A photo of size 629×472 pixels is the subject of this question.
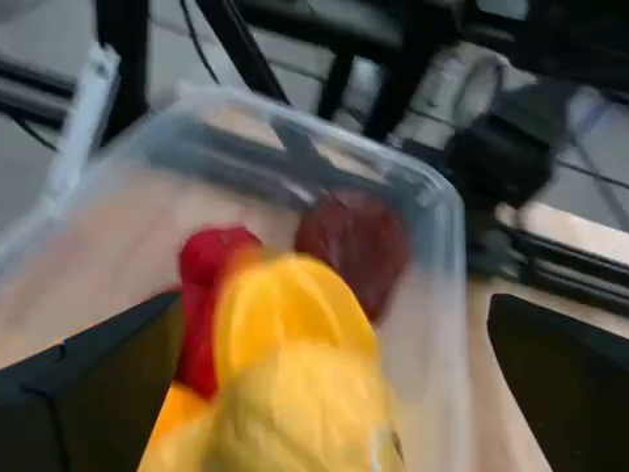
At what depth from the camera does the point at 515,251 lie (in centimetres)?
48.0

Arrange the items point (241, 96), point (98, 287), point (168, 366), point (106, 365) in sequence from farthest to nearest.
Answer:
1. point (98, 287)
2. point (241, 96)
3. point (168, 366)
4. point (106, 365)

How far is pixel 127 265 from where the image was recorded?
0.341 metres

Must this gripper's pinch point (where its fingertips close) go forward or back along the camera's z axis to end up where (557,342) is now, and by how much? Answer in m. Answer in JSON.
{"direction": "back", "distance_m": 0.026}

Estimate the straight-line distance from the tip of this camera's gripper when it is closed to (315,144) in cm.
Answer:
19.2

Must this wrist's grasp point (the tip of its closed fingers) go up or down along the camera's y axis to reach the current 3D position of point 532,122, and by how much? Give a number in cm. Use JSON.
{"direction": "up", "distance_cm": 11.6}

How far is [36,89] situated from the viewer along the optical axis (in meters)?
0.441

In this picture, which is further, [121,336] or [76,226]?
[76,226]

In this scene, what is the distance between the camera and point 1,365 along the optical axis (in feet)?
0.858

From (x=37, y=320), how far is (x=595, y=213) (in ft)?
9.354

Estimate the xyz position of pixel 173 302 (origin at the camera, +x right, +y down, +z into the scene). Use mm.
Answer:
(-33, 15, 97)

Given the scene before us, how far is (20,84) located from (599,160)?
3.505 m

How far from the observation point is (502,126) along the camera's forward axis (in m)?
0.380

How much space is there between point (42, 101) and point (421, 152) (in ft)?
1.404

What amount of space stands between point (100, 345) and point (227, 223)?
33.6 centimetres

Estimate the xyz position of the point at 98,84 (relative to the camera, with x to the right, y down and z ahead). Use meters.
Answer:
(-0.187, -0.131, 0.361)

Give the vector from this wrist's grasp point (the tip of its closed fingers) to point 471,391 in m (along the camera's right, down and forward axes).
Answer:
(0.122, 0.109, 0.244)

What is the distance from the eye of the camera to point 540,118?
1.219 ft

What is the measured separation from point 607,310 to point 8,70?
2.318 ft

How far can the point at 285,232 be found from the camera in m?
0.418

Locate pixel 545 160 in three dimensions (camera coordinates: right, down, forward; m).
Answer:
(0.196, -0.064, 0.368)

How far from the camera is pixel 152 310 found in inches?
3.54

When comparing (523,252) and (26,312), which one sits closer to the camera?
(26,312)

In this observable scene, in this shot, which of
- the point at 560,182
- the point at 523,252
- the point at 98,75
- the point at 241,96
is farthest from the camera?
the point at 560,182

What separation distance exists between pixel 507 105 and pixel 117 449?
1.305ft

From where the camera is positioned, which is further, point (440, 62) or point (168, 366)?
point (440, 62)

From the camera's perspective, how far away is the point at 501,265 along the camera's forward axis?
17.79 inches
